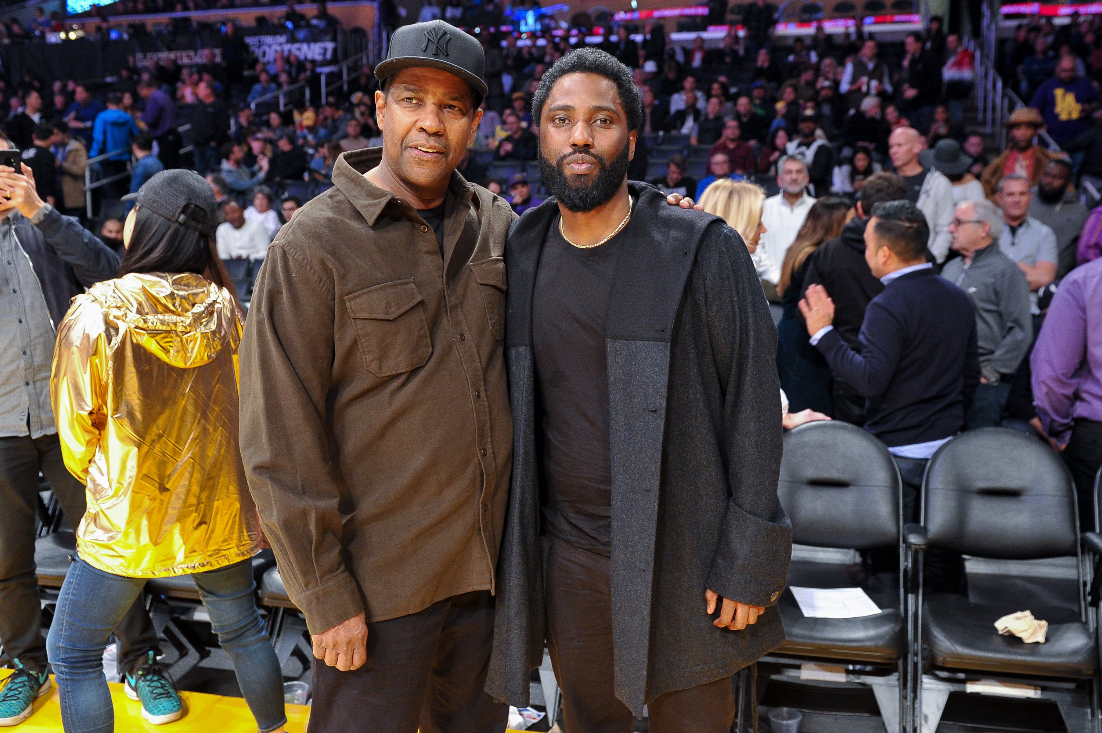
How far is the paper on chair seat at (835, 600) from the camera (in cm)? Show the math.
Endpoints: (797, 603), (876, 604)
True size ≈ 25.9 cm
Apparent size = √((876 - 797)² + (604 - 603)²) = 79 px
Focal length ≈ 910 px
Depth = focal length · true size / apparent size = 910 · 25.9 / 79 = 298.3 cm
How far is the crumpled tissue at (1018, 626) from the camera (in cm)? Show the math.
Endpoints: (995, 621), (1045, 637)
True size ≈ 15.8 cm
Apparent size = √((1045 - 995)² + (637 - 621)²) = 52 px
Depth = focal length · true size / apparent size = 910 · 15.8 / 52 = 276.5 cm
